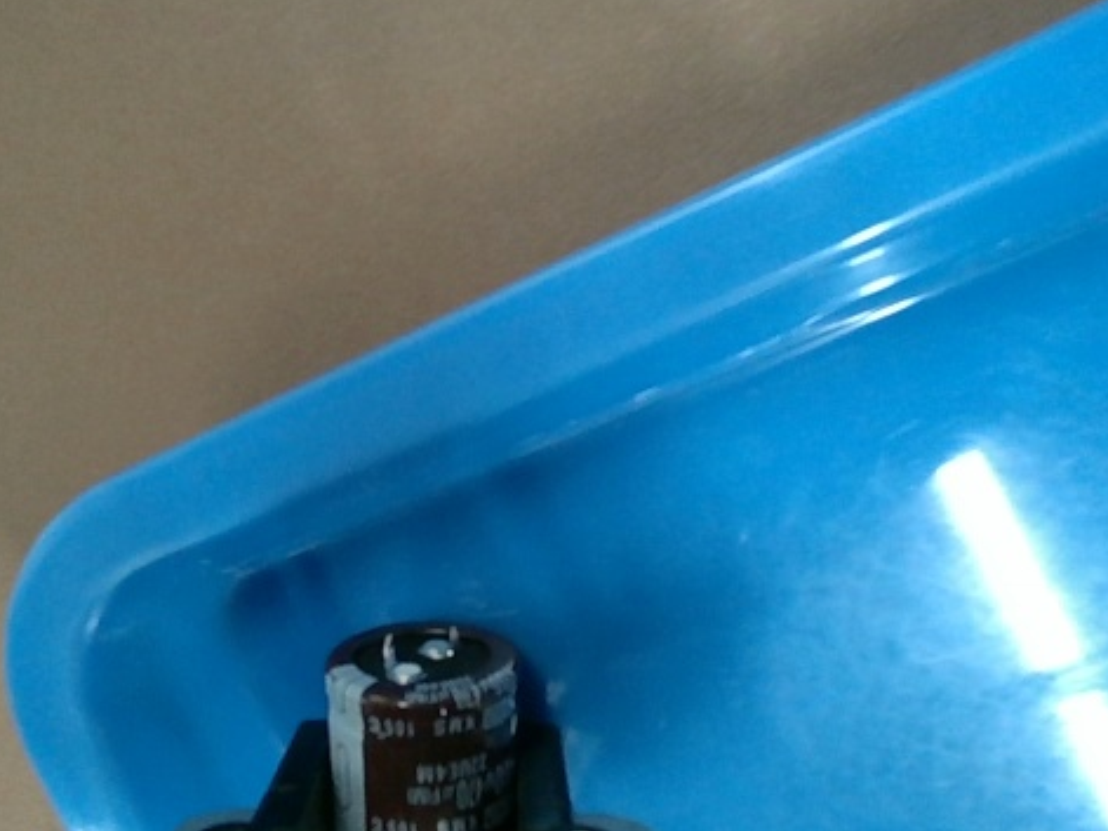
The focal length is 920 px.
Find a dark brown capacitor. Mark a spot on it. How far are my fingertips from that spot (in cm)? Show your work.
Where the fingertips would meet: at (425, 811), depth ~ 16.4 cm
Dark brown capacitor: at (422, 801), depth ~ 13.2 cm
Forward = object depth - fingertip depth = 13.2 - 16.4 = -3.2 cm
Right of the fingertips ~ 0.2 cm
Down from the fingertips ~ -1.4 cm
Distance = sqrt(forward**2 + right**2 + down**2) = sqrt((-3.2)**2 + 0.2**2 + (-1.4)**2) = 3.5 cm
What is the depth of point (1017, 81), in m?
0.093
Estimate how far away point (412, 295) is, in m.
0.146
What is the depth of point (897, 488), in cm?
13.6
